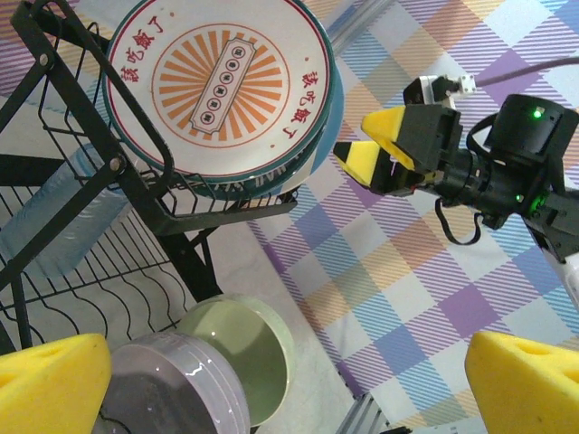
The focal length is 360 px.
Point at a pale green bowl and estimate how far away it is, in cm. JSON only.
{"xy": [246, 330], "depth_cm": 45.6}
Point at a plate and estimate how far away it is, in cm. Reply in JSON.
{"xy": [233, 85], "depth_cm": 31.9}
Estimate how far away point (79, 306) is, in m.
0.391
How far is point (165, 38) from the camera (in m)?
0.321
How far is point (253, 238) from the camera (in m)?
0.881
